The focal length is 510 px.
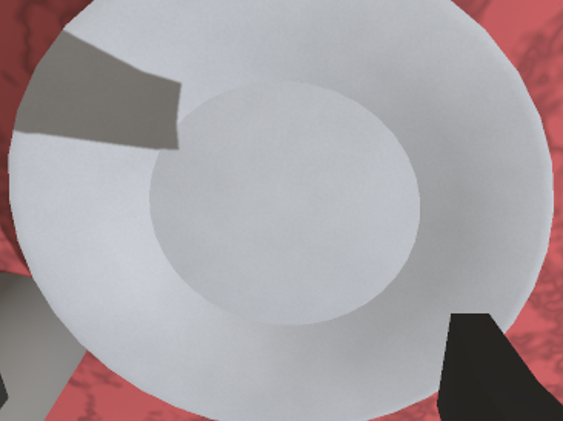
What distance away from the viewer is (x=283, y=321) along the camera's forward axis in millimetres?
181

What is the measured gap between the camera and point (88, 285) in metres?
0.165

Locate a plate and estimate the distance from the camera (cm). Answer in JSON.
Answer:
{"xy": [279, 183], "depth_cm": 15.8}

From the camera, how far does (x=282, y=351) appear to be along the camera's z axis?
0.181 m

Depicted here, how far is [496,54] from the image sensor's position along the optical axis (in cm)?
12.0

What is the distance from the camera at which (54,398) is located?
0.173m

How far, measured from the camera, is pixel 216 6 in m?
0.126

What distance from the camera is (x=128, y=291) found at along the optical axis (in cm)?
17.1
